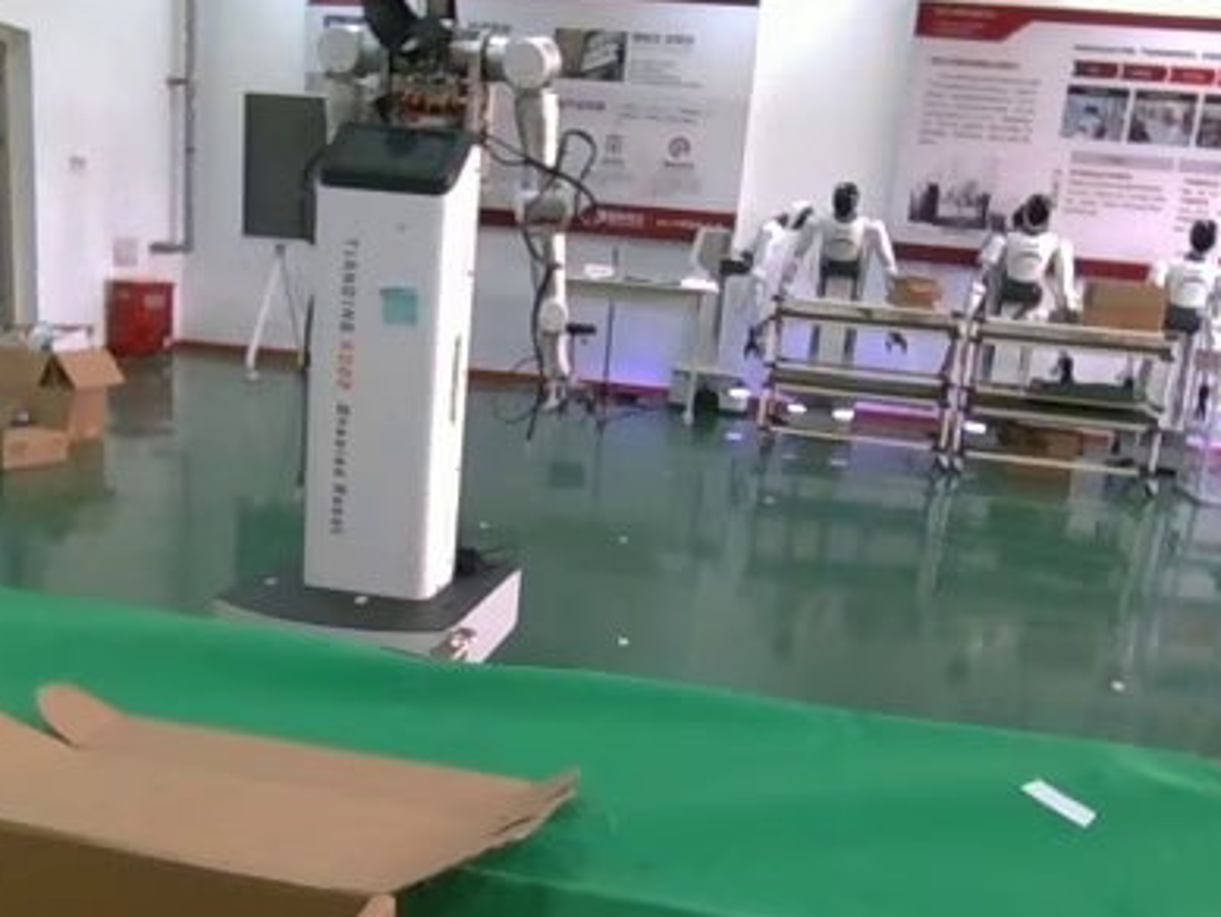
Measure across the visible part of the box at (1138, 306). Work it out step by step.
Actual span ≈ 36.2 cm
Edges: (1086, 301), (1167, 310)
Span in pixels = √((1167 − 1086)² + (310 − 301)²) = 81 px
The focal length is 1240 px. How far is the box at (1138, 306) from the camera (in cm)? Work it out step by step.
Distance from the camera = focal length × actual span / span in pixels = 1240 × 36.2 / 81 = 554.2 cm
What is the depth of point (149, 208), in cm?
680.0
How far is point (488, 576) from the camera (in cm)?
292.5
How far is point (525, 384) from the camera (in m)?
6.310
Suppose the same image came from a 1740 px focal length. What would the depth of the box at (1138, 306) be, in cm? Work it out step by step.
Distance from the camera = focal length × actual span / span in pixels = 1740 × 36.2 / 81 = 777.6 cm
